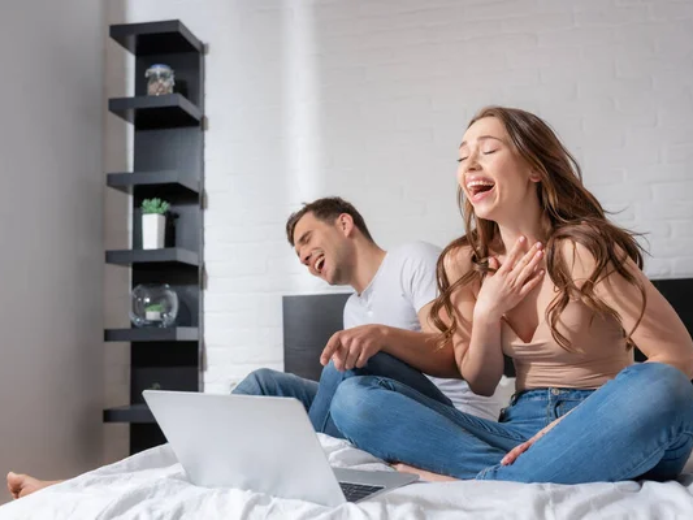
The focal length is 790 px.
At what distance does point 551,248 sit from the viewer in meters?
1.51

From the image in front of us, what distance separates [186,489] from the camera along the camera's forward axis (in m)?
1.17

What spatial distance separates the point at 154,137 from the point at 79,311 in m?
0.80

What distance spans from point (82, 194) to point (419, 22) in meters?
1.54

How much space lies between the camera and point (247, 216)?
3294 millimetres

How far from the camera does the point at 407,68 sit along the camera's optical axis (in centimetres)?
323

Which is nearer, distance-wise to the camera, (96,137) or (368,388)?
(368,388)

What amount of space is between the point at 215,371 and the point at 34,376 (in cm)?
69

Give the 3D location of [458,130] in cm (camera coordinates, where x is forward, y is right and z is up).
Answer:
(316, 45, 52)

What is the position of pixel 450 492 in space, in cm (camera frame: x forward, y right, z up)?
(110, 14, -32)

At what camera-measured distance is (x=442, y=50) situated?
3.20 meters

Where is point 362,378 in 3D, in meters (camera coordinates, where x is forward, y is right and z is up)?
(1.47, 0.03, -0.22)

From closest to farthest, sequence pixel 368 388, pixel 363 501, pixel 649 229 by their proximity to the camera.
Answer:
pixel 363 501 < pixel 368 388 < pixel 649 229

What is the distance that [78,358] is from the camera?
3.19 m

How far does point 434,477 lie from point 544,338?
1.09ft

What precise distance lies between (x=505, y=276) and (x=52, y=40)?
2.34 metres

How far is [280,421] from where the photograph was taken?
105 centimetres

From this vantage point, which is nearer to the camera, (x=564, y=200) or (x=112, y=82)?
(x=564, y=200)

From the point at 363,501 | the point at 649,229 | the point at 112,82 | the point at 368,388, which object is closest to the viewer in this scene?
the point at 363,501

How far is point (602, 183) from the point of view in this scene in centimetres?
302

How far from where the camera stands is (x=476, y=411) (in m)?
1.91

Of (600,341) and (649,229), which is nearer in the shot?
(600,341)

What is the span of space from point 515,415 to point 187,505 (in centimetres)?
69
